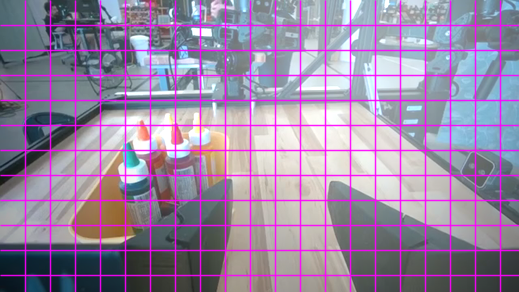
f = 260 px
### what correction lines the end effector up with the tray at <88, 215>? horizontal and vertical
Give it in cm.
17.7 to the left, 9.1 down

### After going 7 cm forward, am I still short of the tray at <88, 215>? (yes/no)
yes

